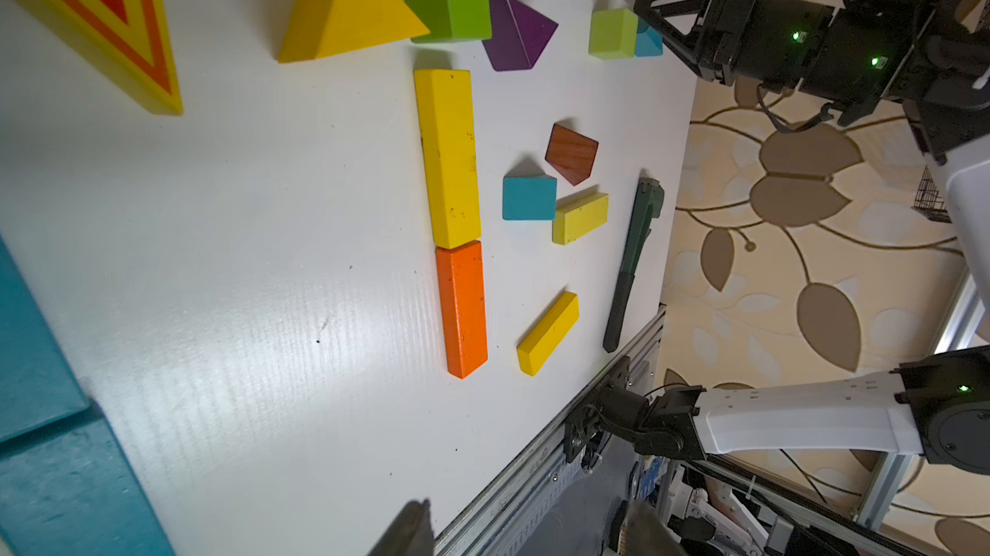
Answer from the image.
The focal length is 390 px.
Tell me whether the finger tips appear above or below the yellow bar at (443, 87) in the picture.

below

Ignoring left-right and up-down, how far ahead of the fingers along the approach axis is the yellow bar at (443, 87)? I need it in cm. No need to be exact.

17cm

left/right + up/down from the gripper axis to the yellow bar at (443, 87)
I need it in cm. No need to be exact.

5cm to the left, 9cm up

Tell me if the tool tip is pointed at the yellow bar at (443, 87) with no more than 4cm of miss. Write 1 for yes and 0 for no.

0

